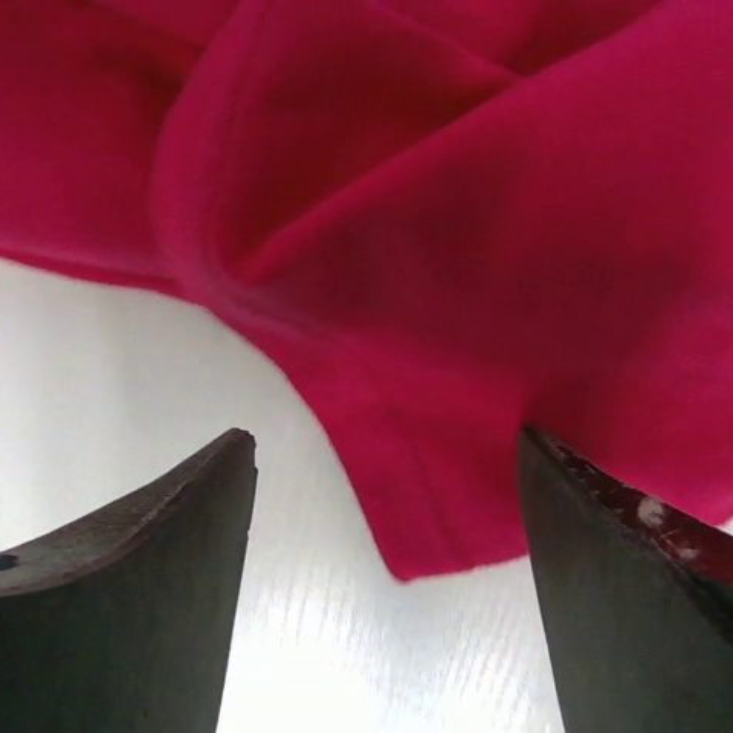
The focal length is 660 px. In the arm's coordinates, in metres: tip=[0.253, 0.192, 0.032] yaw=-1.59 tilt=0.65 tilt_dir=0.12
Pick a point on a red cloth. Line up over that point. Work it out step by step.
Red cloth: at (631, 222)
Where the gripper would land: (389, 430)
Gap right in the picture ≈ 0.050 m
Gap up in the picture ≈ 0.050 m
Picture right, in the arm's axes = (cos(yaw), sin(yaw)) = (cos(-1.59), sin(-1.59)) = (-0.019, -1.000)
Picture up, in the arm's axes = (-sin(yaw), cos(yaw)) = (1.000, -0.019)
Move = gap right · picture right + gap up · picture up = 0.050 · (-0.019, -1.000) + 0.050 · (1.000, -0.019) = (0.049, -0.051) m
Target = tip + move = (0.253, 0.192) + (0.049, -0.051) = (0.302, 0.141) m
Distance to move = √(0.049² + (-0.051)²) = 0.071 m
Lined up to begin with (within 0.02 m)? 0.071 ≥ 0.02, so no
